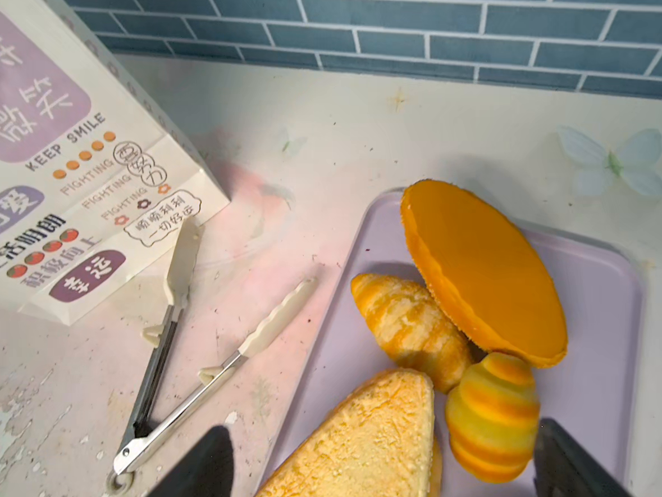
vertical distance from gripper axis to the triangle (tool frame)?
(A) 17 cm up
(B) 17 cm down
-> B
Which side would I find the striped croissant on relative to my fingers, left or right?
(A) left
(B) right
-> B
What's the spacing between the jaw tips and the oval loaf?
(A) 4 cm
(B) 13 cm
(C) 7 cm
(D) 23 cm
-> D
Can you tell how far the triangle is from the camera?
(A) 126 cm
(B) 58 cm
(C) 27 cm
(D) 274 cm
-> C
Along the approach axis, how far is the striped croissant ahead of the jaws?
(A) 8 cm
(B) 12 cm
(C) 18 cm
-> B
Can you confirm the triangle lies to the right of the end effector?
(A) Yes
(B) No
-> B
